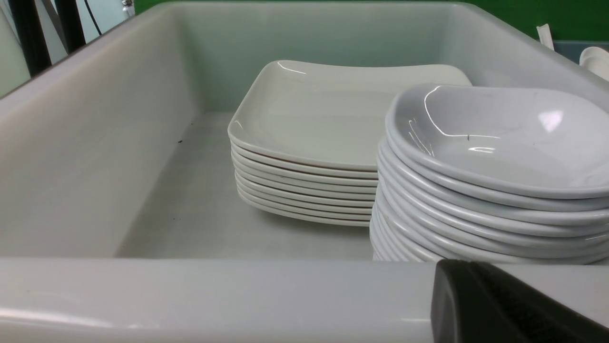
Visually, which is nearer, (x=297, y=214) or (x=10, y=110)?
(x=10, y=110)

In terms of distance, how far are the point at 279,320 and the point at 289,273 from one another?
17 millimetres

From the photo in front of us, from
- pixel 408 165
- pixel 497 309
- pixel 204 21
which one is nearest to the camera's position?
pixel 497 309

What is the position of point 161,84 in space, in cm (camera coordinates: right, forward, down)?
(-16.2, 48.4, -10.4)

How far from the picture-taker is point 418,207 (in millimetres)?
210

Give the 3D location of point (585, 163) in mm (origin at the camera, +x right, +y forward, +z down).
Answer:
(149, 229, -7)

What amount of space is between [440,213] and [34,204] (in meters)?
0.249

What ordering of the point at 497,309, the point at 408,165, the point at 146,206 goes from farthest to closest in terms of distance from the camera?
the point at 146,206, the point at 408,165, the point at 497,309

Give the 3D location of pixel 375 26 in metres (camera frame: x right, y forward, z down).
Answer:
(0.088, 0.550, -0.191)

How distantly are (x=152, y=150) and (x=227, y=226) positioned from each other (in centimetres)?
13.2

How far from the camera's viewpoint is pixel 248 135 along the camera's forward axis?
1.256 ft

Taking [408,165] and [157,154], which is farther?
[157,154]

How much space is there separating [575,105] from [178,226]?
0.318 meters

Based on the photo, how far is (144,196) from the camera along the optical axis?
42.7 centimetres

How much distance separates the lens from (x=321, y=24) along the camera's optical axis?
21.63 inches

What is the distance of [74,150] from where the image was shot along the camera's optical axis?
320 mm

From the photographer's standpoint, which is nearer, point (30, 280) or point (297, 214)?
point (30, 280)

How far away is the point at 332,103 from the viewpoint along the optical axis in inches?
18.49

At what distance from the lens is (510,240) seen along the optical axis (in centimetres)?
18.7

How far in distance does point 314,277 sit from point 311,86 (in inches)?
15.18

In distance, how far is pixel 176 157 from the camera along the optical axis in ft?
1.637

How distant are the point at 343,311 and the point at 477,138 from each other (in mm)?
182

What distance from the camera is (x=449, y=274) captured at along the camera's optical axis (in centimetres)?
10.5
